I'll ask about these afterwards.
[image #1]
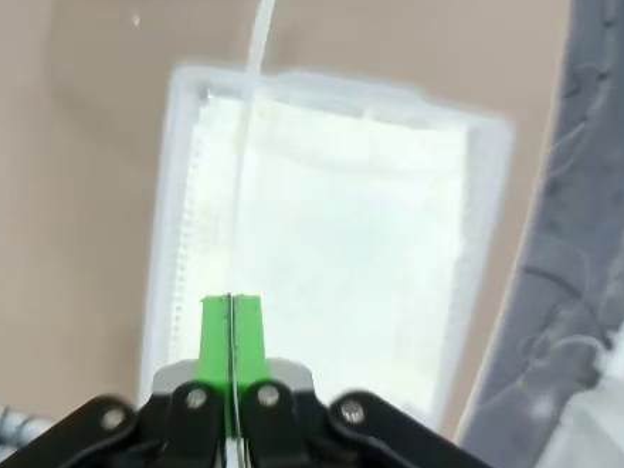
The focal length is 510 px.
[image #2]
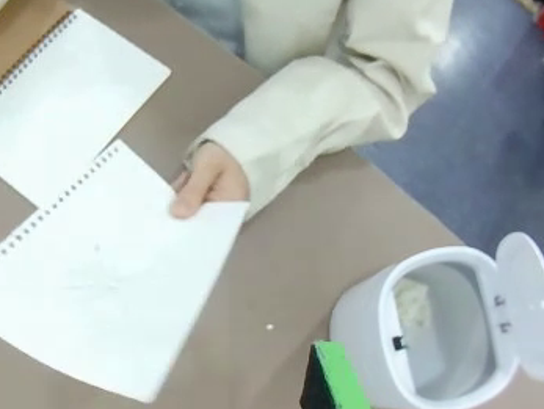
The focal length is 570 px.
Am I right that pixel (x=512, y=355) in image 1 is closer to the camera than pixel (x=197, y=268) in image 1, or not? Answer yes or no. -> No.
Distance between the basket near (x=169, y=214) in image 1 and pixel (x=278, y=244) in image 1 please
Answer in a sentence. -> The distance of the basket near (x=169, y=214) in image 1 from pixel (x=278, y=244) in image 1 is about 0.078m.
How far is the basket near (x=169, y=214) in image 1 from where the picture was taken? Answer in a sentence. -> Measured from the camera, the basket near (x=169, y=214) in image 1 is 0.344m away.
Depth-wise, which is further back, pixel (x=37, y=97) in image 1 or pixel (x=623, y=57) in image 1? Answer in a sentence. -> Between pixel (x=37, y=97) in image 1 and pixel (x=623, y=57) in image 1, the more distant from the lens is pixel (x=623, y=57) in image 1.
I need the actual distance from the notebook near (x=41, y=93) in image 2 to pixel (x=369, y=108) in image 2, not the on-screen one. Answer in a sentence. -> From the notebook near (x=41, y=93) in image 2 to pixel (x=369, y=108) in image 2 it is 0.346m.
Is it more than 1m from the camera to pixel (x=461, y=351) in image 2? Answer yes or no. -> No.
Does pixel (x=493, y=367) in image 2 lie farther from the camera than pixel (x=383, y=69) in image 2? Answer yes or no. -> No.
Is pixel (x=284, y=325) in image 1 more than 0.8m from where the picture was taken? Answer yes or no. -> No.
